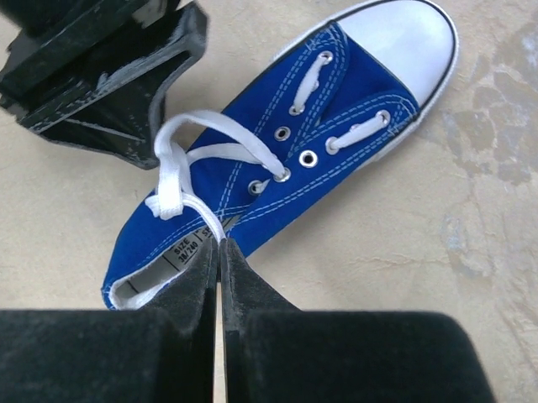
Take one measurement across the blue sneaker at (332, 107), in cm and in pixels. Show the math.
True size ~ 23.0 cm
Edges: (114, 247), (455, 30)
Size in the image = sqrt((455 - 114)**2 + (247 - 30)**2) = 404 px
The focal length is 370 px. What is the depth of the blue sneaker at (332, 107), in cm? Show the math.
Depth = focal length * true size / size in the image = 370 * 23.0 / 404 = 21.1 cm
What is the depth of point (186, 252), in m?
0.21
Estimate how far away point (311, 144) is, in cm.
19.4
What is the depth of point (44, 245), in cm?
26.4
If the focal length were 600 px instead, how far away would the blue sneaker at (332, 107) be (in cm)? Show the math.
Depth = focal length * true size / size in the image = 600 * 23.0 / 404 = 34.2 cm
